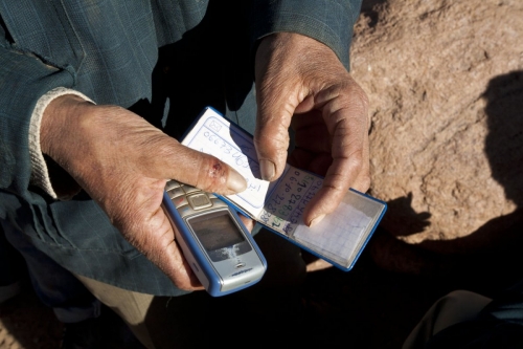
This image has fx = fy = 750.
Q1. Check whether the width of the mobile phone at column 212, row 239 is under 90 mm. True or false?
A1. True

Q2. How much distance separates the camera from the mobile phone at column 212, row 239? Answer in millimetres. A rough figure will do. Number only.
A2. 488

